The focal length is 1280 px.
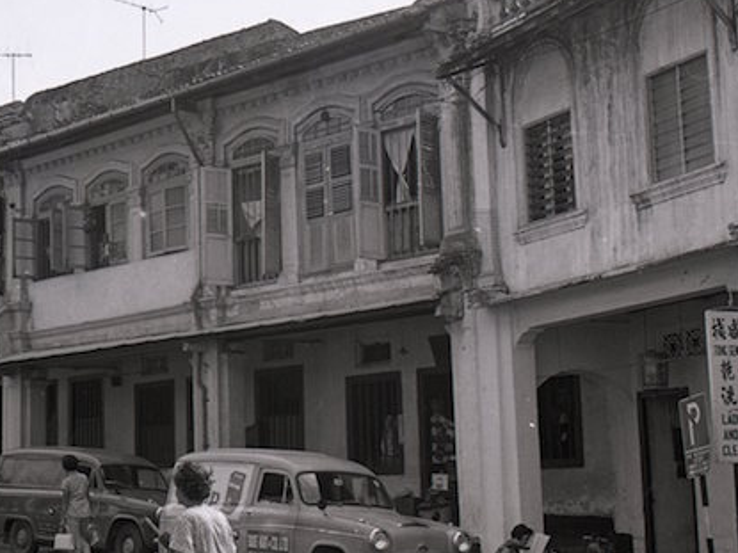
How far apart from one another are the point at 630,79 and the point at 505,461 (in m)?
5.46

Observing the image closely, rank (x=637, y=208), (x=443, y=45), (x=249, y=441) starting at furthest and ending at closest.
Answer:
1. (x=249, y=441)
2. (x=443, y=45)
3. (x=637, y=208)

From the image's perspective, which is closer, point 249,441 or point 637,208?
point 637,208

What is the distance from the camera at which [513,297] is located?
58.8 ft

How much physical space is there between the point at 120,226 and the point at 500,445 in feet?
34.0

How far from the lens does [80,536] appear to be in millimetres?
18997

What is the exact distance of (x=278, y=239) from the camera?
22225 millimetres

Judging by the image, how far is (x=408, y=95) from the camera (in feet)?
66.1

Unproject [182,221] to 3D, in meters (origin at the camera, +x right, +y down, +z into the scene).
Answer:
(-3.47, -1.03, 23.73)

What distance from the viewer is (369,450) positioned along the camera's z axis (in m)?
21.9

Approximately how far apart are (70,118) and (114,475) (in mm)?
9257

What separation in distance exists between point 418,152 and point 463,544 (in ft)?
23.5

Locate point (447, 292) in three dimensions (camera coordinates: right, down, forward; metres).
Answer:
(1.13, 0.23, 18.72)

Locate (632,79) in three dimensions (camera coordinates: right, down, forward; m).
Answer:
(3.29, -2.48, 16.43)

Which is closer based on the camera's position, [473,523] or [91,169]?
[473,523]

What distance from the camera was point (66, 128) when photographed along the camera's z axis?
985 inches

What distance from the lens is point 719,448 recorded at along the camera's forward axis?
45.3ft

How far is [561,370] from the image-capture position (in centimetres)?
1920

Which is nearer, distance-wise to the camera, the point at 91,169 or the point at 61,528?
the point at 61,528

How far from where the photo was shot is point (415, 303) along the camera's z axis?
1891cm

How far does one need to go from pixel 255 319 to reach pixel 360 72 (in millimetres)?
4593

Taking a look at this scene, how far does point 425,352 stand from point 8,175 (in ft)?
36.5

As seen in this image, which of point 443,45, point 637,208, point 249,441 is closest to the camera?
point 637,208
